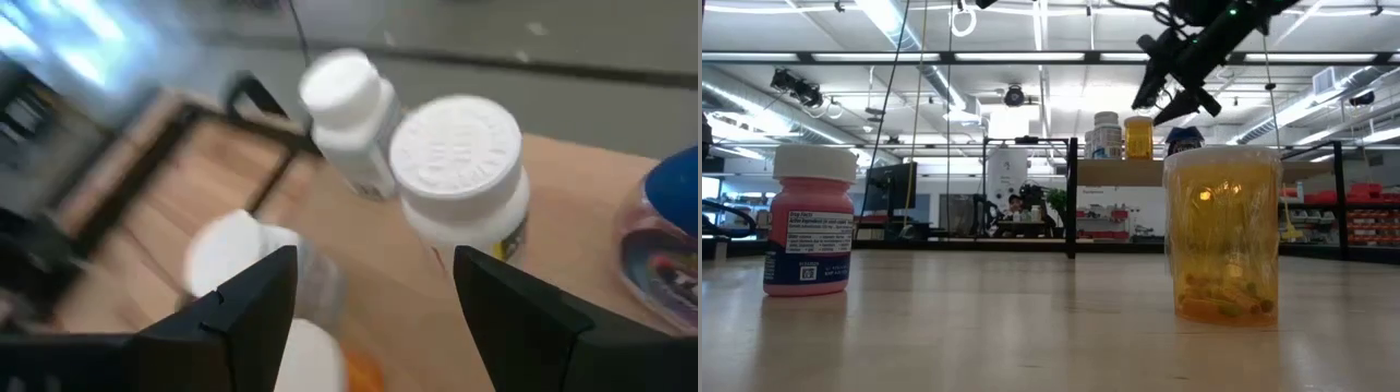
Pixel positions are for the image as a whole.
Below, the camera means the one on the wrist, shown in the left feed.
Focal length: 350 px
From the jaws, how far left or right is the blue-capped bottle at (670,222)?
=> 90 mm right, approximately.
